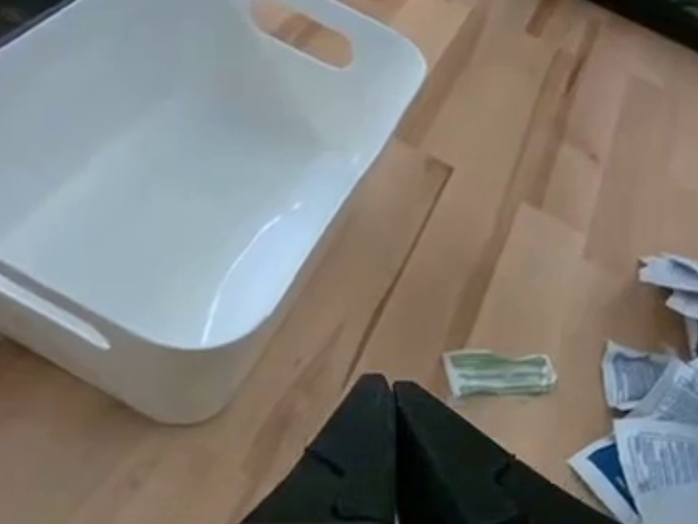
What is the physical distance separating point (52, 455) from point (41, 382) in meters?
0.03

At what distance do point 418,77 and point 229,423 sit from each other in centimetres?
17.1

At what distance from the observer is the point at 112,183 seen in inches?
11.97

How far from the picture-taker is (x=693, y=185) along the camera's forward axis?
16.79 inches

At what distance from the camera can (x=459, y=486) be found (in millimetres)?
67

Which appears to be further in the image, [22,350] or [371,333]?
[371,333]

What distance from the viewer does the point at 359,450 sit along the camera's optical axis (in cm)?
7.6

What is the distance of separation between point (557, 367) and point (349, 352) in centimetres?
10.6

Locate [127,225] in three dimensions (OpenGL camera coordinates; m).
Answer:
(-0.104, 0.017, -0.292)

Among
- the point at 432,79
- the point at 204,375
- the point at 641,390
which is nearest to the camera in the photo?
the point at 204,375

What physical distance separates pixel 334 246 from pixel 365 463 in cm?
24.7

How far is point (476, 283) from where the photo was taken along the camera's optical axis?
326 mm

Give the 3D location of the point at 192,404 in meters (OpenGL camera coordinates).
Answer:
(-0.057, -0.052, -0.224)

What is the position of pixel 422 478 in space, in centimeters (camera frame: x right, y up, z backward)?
(1.0, -2.8, -7.9)

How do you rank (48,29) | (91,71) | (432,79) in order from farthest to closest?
(432,79) > (91,71) > (48,29)

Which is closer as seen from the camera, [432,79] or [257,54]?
[257,54]

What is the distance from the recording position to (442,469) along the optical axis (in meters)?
0.07

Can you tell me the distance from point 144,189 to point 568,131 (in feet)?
0.92

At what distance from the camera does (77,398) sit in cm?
23.9

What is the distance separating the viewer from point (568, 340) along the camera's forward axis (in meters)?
0.32

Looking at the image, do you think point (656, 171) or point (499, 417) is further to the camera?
point (656, 171)

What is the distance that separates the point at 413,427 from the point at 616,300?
0.965 feet

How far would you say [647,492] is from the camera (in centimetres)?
25.3
